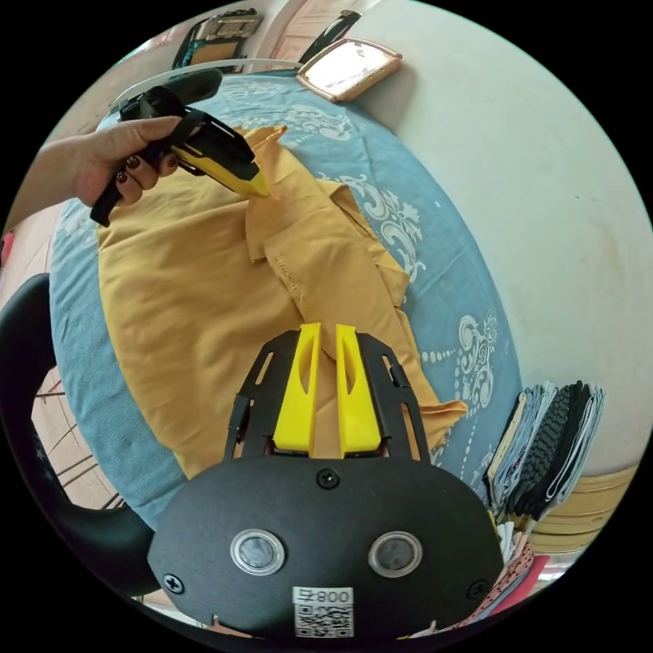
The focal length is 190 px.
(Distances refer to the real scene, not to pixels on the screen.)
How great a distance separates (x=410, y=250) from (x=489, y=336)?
365 millimetres

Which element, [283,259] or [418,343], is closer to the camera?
[283,259]

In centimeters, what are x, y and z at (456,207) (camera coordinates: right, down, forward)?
(44.9, -44.6, 49.9)

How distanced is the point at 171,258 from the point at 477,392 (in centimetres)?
65.5

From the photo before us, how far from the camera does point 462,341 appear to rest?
0.38m

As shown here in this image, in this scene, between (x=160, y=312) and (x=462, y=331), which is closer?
(x=160, y=312)

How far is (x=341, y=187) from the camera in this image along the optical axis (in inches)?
10.95

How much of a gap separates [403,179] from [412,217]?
157mm

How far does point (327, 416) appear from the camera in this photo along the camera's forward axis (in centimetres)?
21.0

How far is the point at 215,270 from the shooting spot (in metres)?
0.20

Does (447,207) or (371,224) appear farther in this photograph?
(447,207)

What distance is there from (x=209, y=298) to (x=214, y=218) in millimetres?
121

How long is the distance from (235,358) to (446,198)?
0.76m

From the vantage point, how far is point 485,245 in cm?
49.1

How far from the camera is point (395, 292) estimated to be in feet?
0.90

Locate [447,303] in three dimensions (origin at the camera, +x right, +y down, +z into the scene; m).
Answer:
(0.263, -0.068, 0.377)

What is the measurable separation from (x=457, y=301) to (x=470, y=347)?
0.12m

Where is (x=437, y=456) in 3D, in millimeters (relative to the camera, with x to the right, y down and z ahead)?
(212, 241, 297)

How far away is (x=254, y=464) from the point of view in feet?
0.15

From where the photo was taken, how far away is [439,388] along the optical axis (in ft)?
1.06

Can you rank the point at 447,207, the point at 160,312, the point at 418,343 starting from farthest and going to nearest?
the point at 447,207 > the point at 418,343 > the point at 160,312

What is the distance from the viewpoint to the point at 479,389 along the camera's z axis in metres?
0.39

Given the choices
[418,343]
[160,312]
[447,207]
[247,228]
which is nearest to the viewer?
[160,312]
